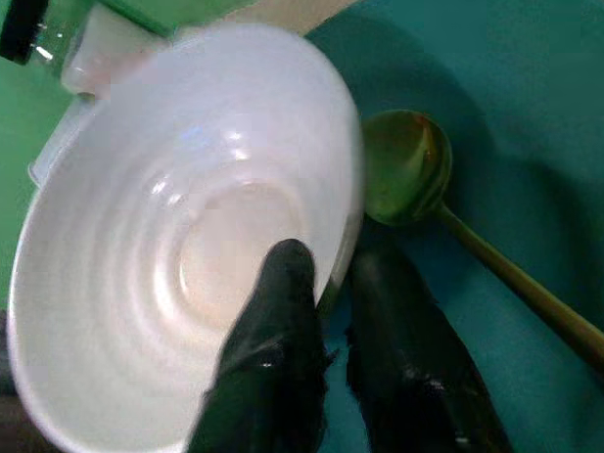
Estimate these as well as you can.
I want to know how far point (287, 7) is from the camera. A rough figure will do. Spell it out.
Twenty-five centimetres
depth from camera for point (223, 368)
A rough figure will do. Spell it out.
Six centimetres
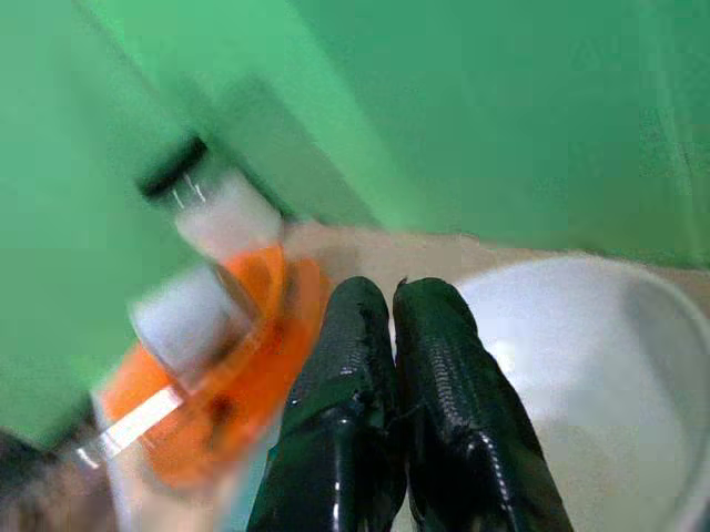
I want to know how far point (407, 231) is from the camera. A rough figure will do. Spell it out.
Thirty-five centimetres
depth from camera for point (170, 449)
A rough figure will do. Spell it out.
Thirty-four centimetres
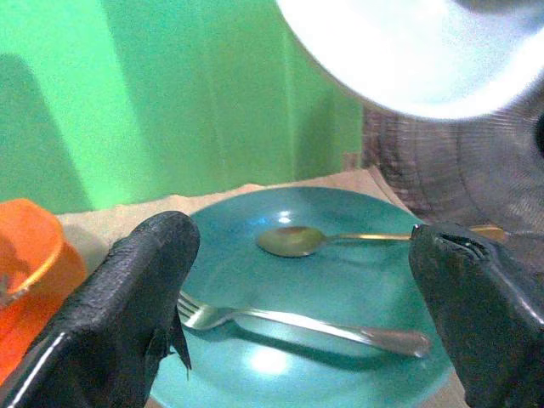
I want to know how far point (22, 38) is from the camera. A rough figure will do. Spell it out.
Thirty-one centimetres
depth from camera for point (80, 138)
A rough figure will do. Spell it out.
Thirty-six centimetres
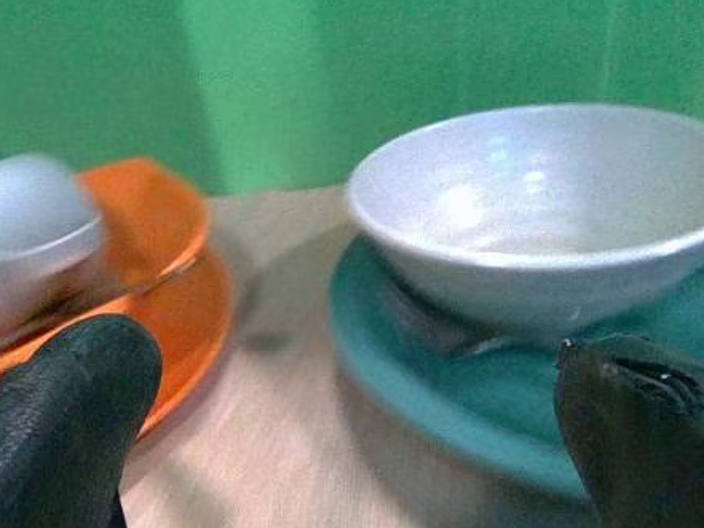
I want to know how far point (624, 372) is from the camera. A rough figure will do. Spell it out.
Eight centimetres
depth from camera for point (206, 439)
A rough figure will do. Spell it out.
Twenty-four centimetres
